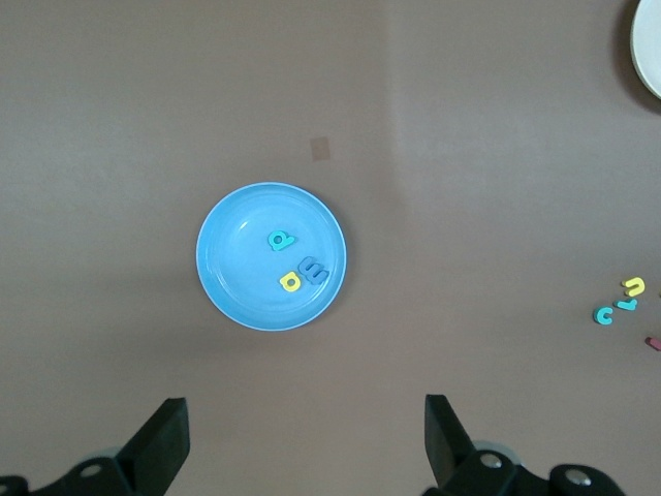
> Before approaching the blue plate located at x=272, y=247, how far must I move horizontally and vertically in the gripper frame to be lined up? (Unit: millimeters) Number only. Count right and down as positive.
-74, -35
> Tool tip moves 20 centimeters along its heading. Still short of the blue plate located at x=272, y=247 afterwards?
yes
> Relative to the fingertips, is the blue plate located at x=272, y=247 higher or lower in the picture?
higher
